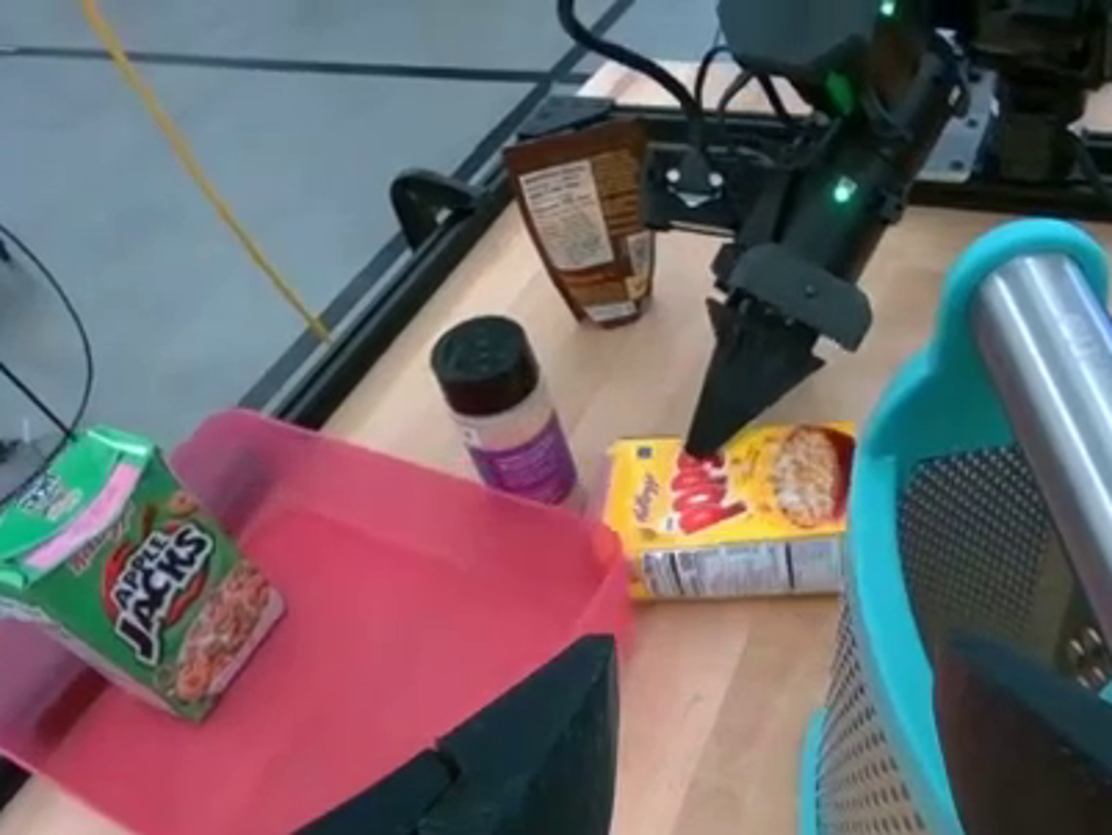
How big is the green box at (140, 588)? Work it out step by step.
Real size: about 12.5 cm
Edges: (32, 487), (234, 676)
Apparent size = sqrt((234 - 32)^2 + (676 - 487)^2) = 277 px
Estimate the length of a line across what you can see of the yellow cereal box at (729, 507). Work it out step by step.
Real size: about 7.1 cm
Edges: (727, 444), (733, 596)
Apparent size = sqrt((733 - 727)^2 + (596 - 444)^2) = 152 px
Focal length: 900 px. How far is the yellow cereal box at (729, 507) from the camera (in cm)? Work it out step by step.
Depth = focal length * real size / apparent size = 900 * 7.1 / 152 = 42.0 cm
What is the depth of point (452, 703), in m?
0.410
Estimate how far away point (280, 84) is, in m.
2.972
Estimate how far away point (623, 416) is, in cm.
51.5
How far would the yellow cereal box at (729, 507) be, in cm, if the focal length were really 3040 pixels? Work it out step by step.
Depth = focal length * real size / apparent size = 3040 * 7.1 / 152 = 142.0 cm
